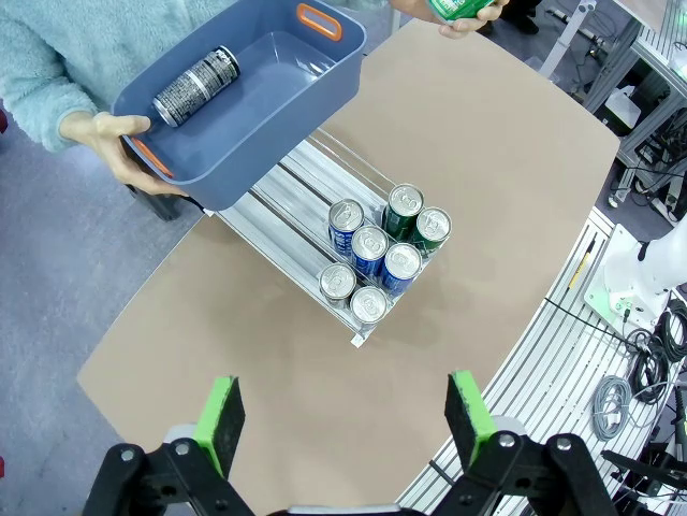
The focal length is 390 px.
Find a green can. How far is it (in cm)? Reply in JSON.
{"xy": [406, 199], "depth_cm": 55.0}
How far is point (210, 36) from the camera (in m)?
0.425
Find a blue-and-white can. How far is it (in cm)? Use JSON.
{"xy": [370, 241], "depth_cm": 53.3}
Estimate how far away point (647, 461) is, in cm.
67.9
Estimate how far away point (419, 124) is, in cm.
74.0
